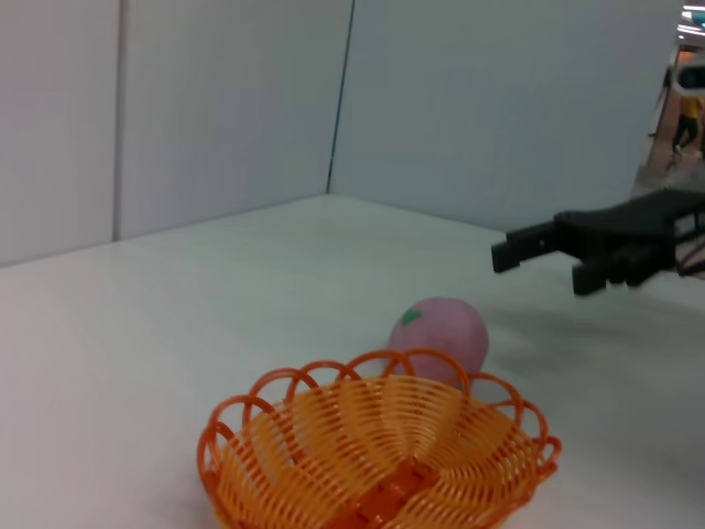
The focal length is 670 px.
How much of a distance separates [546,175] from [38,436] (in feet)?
2.152

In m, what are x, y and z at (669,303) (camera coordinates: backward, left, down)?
(-0.664, -0.317, 0.035)

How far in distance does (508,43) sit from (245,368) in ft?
1.832

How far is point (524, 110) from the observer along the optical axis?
80.6cm

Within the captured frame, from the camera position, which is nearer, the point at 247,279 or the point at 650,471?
the point at 650,471

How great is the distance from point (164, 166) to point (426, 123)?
0.369 metres

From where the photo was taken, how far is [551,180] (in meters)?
0.816

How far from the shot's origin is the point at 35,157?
0.509 m

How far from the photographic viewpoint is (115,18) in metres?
0.531

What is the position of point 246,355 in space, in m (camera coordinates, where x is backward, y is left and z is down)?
(-0.434, 0.064, 0.057)

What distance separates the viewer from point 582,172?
0.799 m

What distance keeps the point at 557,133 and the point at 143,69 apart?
18.79 inches

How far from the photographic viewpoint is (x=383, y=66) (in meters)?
0.863

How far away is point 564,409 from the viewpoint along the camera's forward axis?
0.427m

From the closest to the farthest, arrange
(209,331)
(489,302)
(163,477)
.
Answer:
(163,477)
(209,331)
(489,302)

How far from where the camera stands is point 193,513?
29.1 centimetres

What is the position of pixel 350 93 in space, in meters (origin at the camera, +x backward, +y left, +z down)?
(-0.886, -0.008, -0.230)

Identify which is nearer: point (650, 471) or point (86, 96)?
point (650, 471)

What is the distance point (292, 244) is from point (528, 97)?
34.3cm

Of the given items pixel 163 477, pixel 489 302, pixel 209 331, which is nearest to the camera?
pixel 163 477

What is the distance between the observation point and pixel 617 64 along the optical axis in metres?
0.749

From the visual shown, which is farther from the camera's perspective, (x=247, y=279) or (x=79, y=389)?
(x=247, y=279)

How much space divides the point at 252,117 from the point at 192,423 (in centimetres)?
44.5
